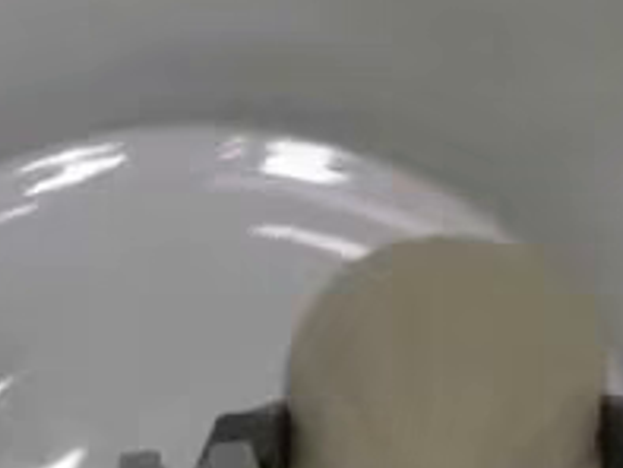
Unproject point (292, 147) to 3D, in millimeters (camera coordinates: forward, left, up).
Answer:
(321, 5, 27)

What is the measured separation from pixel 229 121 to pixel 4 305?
0.292ft

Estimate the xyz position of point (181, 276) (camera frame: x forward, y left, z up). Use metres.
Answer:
(0.332, 0.040, -0.013)

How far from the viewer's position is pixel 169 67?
33.8 cm

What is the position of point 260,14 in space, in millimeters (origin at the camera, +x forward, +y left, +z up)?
(339, 16, 72)

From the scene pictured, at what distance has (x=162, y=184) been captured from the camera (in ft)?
1.06

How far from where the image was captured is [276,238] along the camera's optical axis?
33.1 cm

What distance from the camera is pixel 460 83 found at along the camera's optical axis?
0.34 metres

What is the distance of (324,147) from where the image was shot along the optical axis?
0.32 metres

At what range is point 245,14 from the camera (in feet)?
1.11

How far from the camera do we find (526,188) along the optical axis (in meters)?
0.35

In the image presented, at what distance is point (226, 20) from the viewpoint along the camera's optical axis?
0.34 metres

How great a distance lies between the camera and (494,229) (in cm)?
33.3

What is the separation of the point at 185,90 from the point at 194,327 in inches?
2.98

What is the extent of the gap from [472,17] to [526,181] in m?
0.06

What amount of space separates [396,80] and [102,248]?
10.8cm
